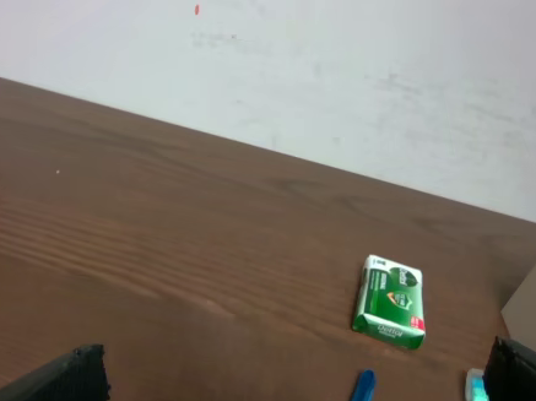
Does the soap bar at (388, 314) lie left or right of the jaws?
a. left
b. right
b
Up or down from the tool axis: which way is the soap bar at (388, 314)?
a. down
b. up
a
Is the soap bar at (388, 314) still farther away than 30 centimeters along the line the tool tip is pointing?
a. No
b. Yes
a
